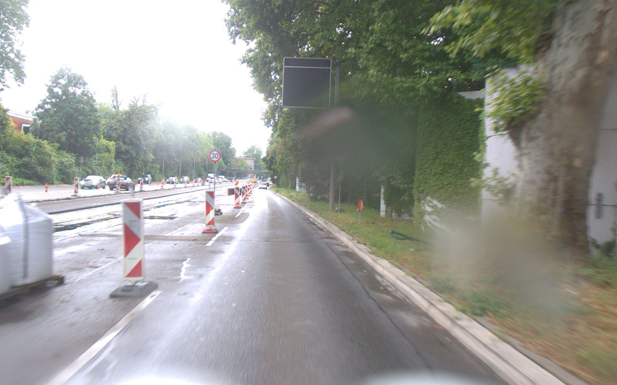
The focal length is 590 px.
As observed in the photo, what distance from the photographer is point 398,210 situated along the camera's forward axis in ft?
85.9

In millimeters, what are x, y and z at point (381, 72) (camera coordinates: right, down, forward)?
(2656, -4175, 21447)

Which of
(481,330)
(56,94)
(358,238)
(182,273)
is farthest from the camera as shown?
(56,94)

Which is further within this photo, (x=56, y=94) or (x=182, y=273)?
(x=56, y=94)

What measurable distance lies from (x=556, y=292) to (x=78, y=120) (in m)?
80.1

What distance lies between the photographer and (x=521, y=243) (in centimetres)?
884

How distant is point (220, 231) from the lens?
18396 mm

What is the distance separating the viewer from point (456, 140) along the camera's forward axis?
1772cm

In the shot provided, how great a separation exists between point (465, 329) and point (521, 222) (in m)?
3.36

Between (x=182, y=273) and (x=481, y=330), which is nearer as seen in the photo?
(x=481, y=330)

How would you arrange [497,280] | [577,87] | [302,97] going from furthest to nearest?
[302,97]
[577,87]
[497,280]

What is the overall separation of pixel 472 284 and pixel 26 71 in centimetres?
4143

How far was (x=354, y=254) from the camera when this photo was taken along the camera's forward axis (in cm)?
1329

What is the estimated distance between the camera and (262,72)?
35.7m

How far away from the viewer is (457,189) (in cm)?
1769

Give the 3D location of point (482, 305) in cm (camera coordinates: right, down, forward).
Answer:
(197, 123, 676)

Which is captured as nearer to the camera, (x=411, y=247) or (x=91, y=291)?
(x=91, y=291)

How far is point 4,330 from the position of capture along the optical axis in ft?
19.8

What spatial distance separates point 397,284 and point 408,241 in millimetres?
5079

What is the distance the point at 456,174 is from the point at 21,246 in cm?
1289

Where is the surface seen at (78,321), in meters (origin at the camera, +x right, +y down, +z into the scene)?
(-2.49, 1.33, 6.36)

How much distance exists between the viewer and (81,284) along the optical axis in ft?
28.4

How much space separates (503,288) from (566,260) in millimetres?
1466
